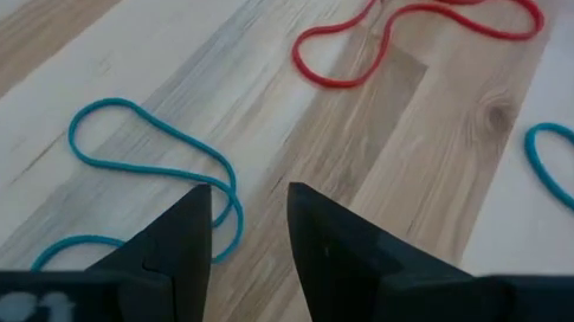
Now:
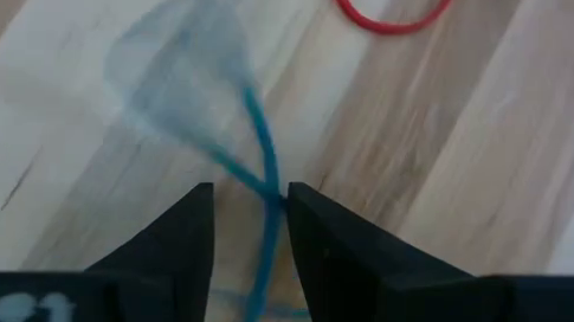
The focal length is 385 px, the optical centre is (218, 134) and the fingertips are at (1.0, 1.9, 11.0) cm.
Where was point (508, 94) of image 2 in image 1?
[418, 136]
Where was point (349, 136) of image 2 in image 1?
[301, 152]
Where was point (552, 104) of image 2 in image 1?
[450, 148]
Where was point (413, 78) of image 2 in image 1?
[349, 117]
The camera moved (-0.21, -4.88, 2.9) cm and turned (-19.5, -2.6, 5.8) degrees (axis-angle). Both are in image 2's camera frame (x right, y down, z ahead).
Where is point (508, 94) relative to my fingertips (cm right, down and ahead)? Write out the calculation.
Match in image 1: (418, 136)
Lens distortion: small
With the camera's turn undone = (418, 136) rotated by (19.5, 2.6, -5.8) degrees = (448, -26)
Shift in y = -26 - 94 = -120 px
Pixels from centre = -26 - 134 = -160 px
Depth = (focal length * move down - pixels from centre * move ahead) / shift = (385 * (-4.88) - (-160) * 2.9) / (-120) = (-1878.8 - (-464)) / (-120) = -1414.8 / (-120) = 11.8 cm
Right of the camera = (x - centre x) * depth / focal length = (508 - 218) * 11.8 / 385 = 8.9 cm
Down from the camera = (y - centre y) * depth / focal length = (94 - 134) * 11.8 / 385 = -1.2 cm
From the fingertips = (right, down, depth) - fingertips = (8.9, -1.2, 11.8) - (1.0, 1.9, 11.0) = (7.9, -3.1, 0.8) cm
If I closed now, would that point be between the fingertips? no
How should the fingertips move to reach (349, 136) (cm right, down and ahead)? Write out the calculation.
Match in image 1: (301, 152)
Lens distortion: small
With the camera's turn undone = (301, 152) rotated by (19.5, 2.6, -5.8) degrees = (319, 7)
Shift in y = 7 - 136 = -129 px
Pixels from centre = 7 - 134 = -127 px
Depth = (focal length * move down - pixels from centre * move ahead) / shift = (385 * (-4.88) - (-127) * 2.9) / (-129) = (-1878.8 - (-368.3)) / (-129) = -1510.5 / (-129) = 11.7 cm
Right of the camera = (x - centre x) * depth / focal length = (349 - 218) * 11.7 / 385 = 4.0 cm
Down from the camera = (y - centre y) * depth / focal length = (136 - 134) * 11.7 / 385 = 0.1 cm
From the fingertips = (right, down, depth) - fingertips = (4.0, 0.1, 11.7) - (1.0, 1.9, 11.0) = (3.0, -1.8, 0.7) cm
If I closed now, would that point be between the fingertips? maybe
